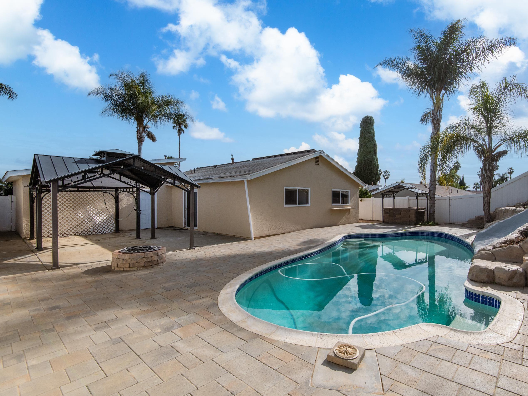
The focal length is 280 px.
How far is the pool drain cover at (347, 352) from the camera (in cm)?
261.3
